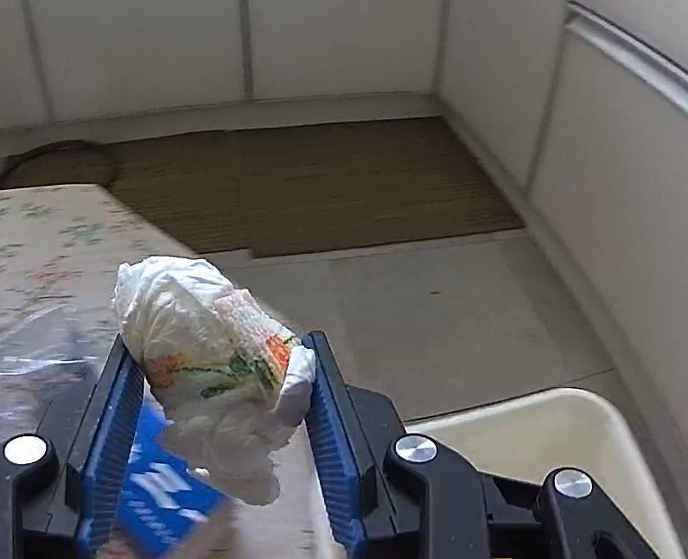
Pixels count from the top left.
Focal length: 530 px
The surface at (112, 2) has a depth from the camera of 30.5 inches.
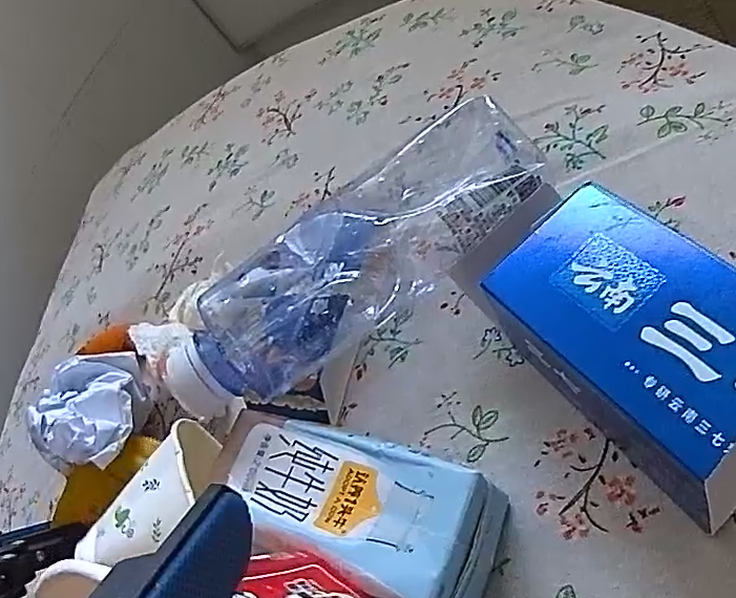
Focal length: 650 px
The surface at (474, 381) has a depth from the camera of 9.8 inches.
